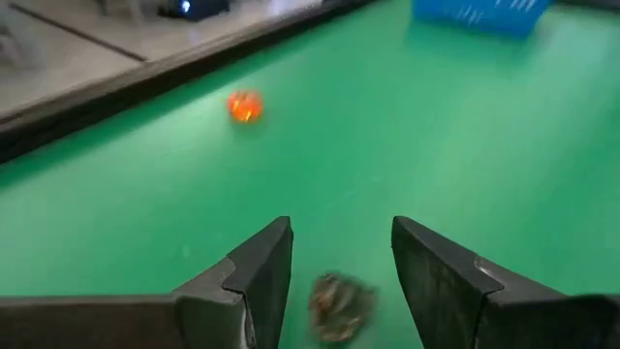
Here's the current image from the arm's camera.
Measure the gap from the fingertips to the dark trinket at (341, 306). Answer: 3.2 cm.
